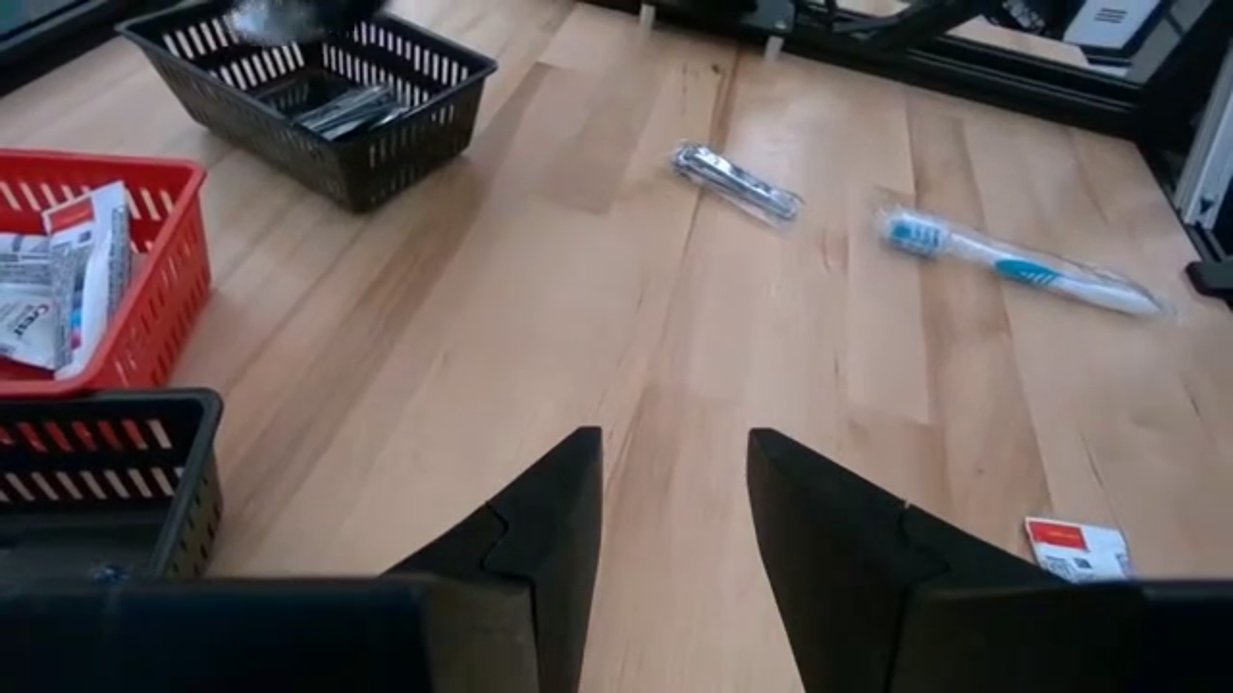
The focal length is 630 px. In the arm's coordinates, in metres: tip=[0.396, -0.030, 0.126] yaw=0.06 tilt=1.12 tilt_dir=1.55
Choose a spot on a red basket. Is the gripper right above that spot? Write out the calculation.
Red basket: pixel (45, 176)
Where the gripper would land: (589, 683)
Gap right in the image ≈ -0.227 m
Gap up in the image ≈ 0.156 m
Image right, in the arm's axes = (cos(yaw), sin(yaw)) = (cos(0.06), sin(0.06)) = (0.998, 0.060)
Image up, in the arm's axes = (-sin(yaw), cos(yaw)) = (-0.060, 0.998)
Move = gap right × image right + gap up × image up = -0.227 × (0.998, 0.060) + 0.156 × (-0.060, 0.998) = (-0.236, 0.142) m
Target = tip + move = (0.396, -0.030) + (-0.236, 0.142) = (0.160, 0.112) m
Length of the move = √((-0.236)² + 0.142²) = 0.275 m
Lined up (within 0.02 m)? 0.275 ≥ 0.02, so no
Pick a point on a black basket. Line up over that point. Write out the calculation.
Black basket: pixel (245, 112)
Where the gripper would land: (589, 683)
Gap right in the image ≈ -0.181 m
Gap up in the image ≈ 0.227 m
Image right, in the arm's axes = (cos(yaw), sin(yaw)) = (cos(0.06), sin(0.06)) = (0.998, 0.060)
Image up, in the arm's axes = (-sin(yaw), cos(yaw)) = (-0.060, 0.998)
Move = gap right × image right + gap up × image up = -0.181 × (0.998, 0.060) + 0.227 × (-0.060, 0.998) = (-0.194, 0.216) m
Target = tip + move = (0.396, -0.030) + (-0.194, 0.216) = (0.202, 0.186) m
Length of the move = √((-0.194)² + 0.216²) = 0.290 m
Lined up before the move (within 0.02 m)? 0.290 ≥ 0.02, so no
